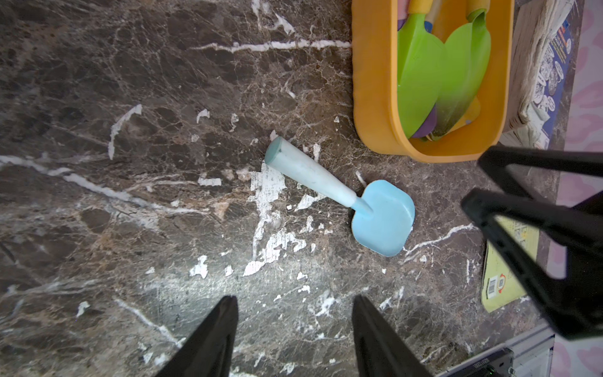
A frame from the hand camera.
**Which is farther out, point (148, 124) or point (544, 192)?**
Point (544, 192).

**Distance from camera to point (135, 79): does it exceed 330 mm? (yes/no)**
No.

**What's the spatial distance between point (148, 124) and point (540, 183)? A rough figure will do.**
641 mm.

